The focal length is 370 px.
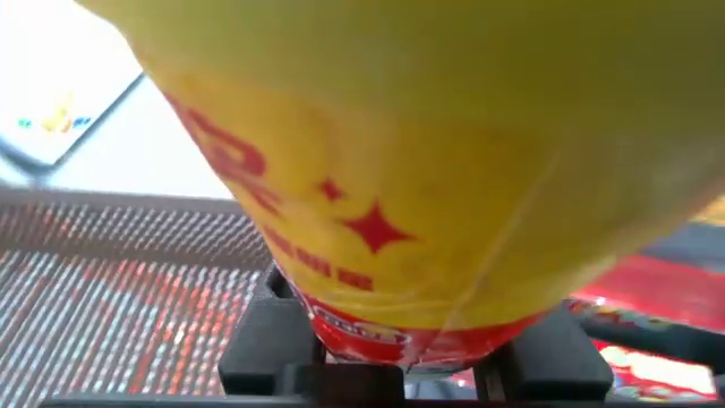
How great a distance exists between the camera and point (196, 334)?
335 millimetres

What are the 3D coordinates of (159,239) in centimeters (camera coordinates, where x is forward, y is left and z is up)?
(35.7, 19.7, -3.0)

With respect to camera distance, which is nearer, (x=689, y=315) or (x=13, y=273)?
(x=689, y=315)

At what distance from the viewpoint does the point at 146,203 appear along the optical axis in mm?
329

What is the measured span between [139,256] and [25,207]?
11.3 centimetres

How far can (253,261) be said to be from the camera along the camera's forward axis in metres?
0.36

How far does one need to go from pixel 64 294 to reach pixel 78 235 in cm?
5.9

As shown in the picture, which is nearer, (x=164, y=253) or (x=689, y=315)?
(x=689, y=315)

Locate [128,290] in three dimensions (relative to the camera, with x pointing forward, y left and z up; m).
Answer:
(0.361, 0.230, -0.081)

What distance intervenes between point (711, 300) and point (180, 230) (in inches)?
15.96

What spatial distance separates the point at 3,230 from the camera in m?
0.37

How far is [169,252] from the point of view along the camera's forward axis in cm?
36.5

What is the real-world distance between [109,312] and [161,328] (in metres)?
0.06

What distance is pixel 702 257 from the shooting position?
0.720 ft

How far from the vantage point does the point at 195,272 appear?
1.209ft

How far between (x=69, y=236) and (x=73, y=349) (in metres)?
0.11

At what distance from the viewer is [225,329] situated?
0.34 m

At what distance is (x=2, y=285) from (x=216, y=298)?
0.22 meters

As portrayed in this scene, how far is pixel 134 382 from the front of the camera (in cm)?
31.2

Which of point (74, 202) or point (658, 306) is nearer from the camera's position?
point (658, 306)

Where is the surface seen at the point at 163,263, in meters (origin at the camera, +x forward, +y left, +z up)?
(0.375, 0.202, -0.056)
